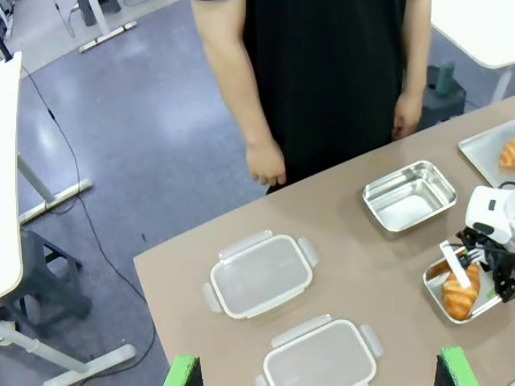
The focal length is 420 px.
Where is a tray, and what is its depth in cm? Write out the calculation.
Pixel: (416, 193)
Endpoints: (373, 214), (444, 177)
Apparent span = √((444 - 373)² + (214 - 177)²) = 80 px
Actual span ≈ 17.8 cm
Depth = focal length × actual span / apparent span = 420 × 17.8 / 80 = 93.5 cm
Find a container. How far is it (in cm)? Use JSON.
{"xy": [321, 364], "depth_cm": 74.6}
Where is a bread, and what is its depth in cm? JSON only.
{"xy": [462, 312], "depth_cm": 75.6}
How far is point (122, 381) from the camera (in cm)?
155.1
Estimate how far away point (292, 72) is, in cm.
76.3
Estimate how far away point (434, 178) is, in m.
0.900
